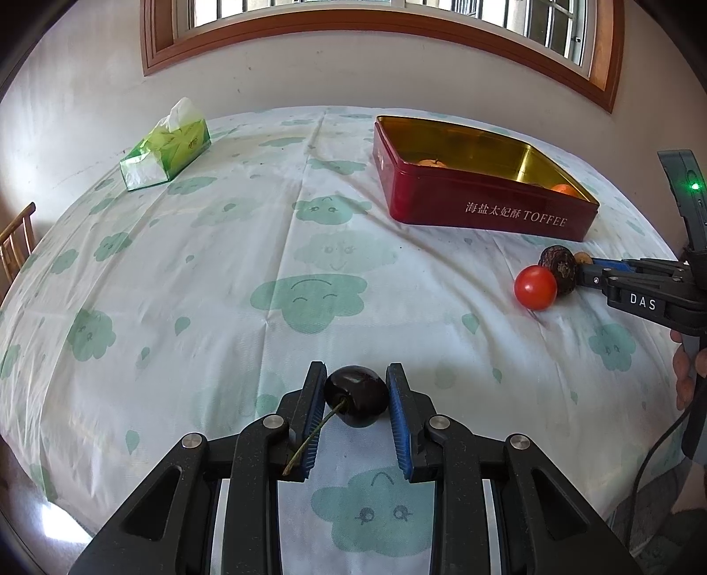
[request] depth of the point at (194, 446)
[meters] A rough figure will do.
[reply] Close to 0.06 meters.
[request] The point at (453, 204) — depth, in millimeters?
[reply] Roughly 200 millimeters from the viewpoint.
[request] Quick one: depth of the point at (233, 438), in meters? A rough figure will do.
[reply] The camera is 0.07 meters from the point at (233, 438).
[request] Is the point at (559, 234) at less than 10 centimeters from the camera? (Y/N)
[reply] N
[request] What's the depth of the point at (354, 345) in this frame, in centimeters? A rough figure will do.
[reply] Depth: 14 centimeters.
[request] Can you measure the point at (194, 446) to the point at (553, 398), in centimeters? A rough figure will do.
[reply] Roughly 17 centimeters.
